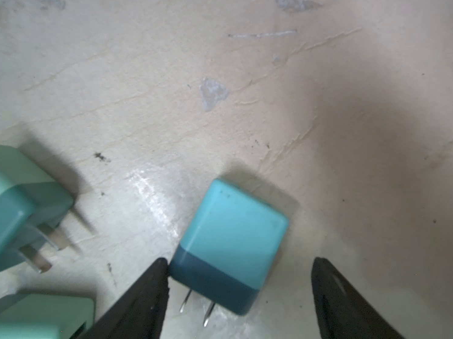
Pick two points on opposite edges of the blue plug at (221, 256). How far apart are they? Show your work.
Actual size ≈ 4.1 cm
Endpoints: (183, 236), (265, 280)
Size in pixels = sqrt((265 - 183)^2 + (280 - 236)^2) = 93 px
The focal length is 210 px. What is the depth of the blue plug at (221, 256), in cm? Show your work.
Depth = focal length * actual size / size in pixels = 210 * 4.1 / 93 = 9.3 cm
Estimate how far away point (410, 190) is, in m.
0.120
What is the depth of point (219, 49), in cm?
12.1
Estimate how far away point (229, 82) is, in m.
0.120
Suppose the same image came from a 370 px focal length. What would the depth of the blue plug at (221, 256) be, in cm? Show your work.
Depth = focal length * actual size / size in pixels = 370 * 4.1 / 93 = 16.3 cm
